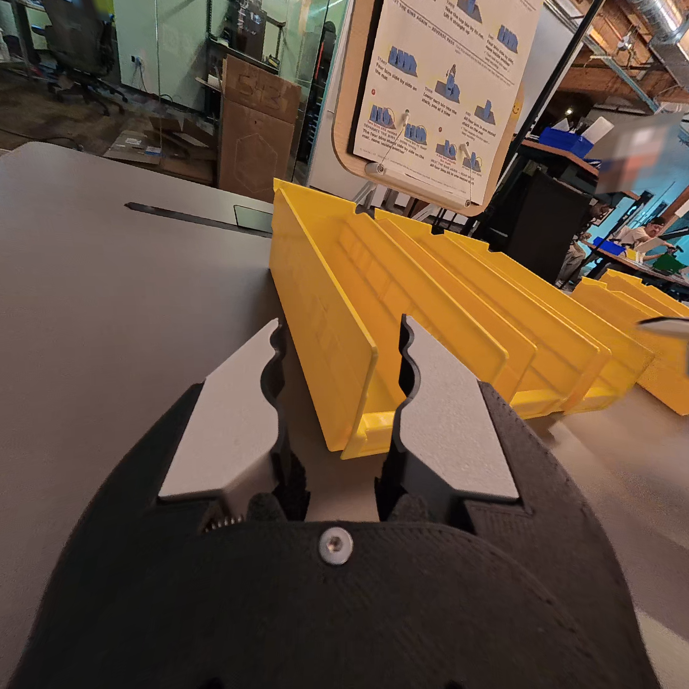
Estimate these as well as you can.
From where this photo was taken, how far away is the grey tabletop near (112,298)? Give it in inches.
9.5 inches.
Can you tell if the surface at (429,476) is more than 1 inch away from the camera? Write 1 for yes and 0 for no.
1
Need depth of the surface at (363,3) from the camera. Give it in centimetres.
36.8 centimetres.
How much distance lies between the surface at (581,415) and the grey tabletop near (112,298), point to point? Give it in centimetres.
52.7 centimetres.
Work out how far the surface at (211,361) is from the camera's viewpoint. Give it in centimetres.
22.8 centimetres.
